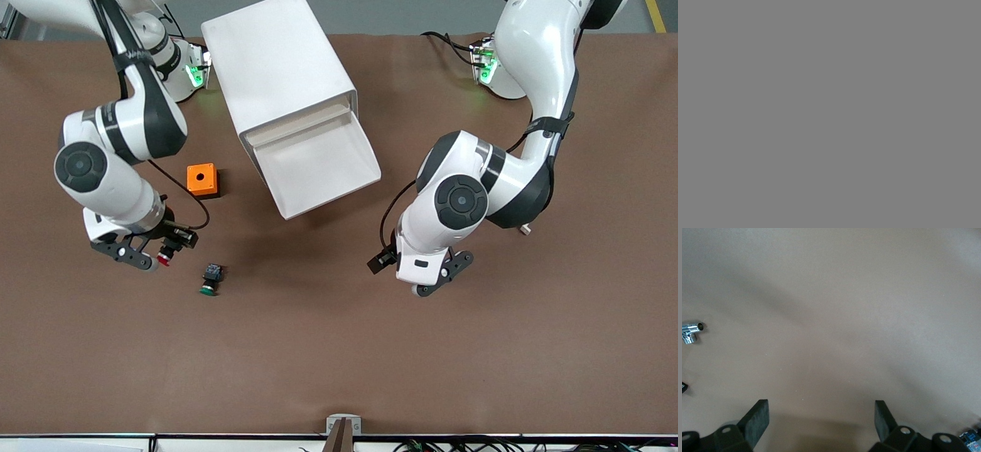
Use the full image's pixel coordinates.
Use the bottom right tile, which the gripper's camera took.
For a straight-on approach to the small chrome fitting at 691,332, shift the end effector 25 centimeters to the left and 7 centimeters up.
Measured along the approach axis, the fingertips are short of the small chrome fitting at 691,332 by 17 centimeters.
